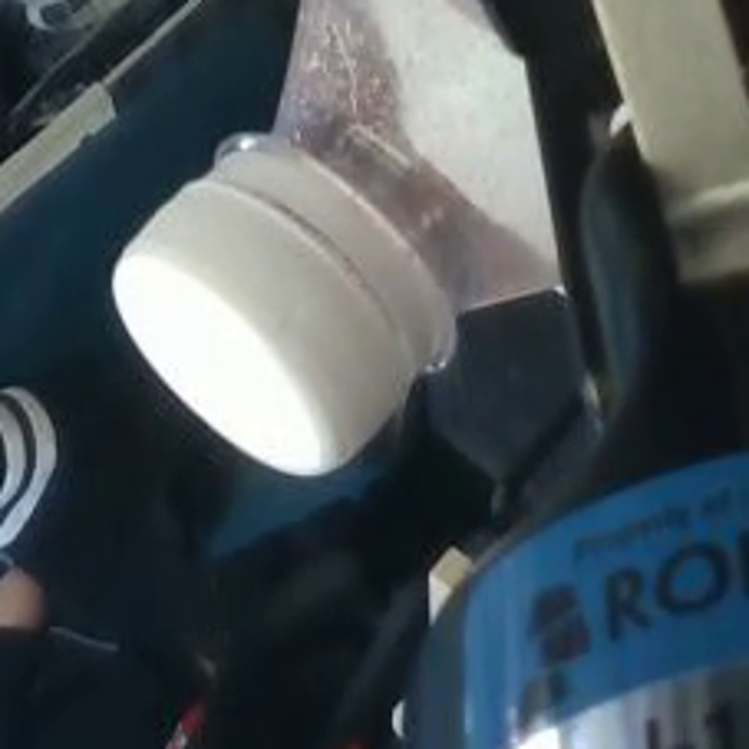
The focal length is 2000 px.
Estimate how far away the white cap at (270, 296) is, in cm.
23.2
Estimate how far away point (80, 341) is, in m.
2.079
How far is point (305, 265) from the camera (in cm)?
22.3
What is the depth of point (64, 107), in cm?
236.2
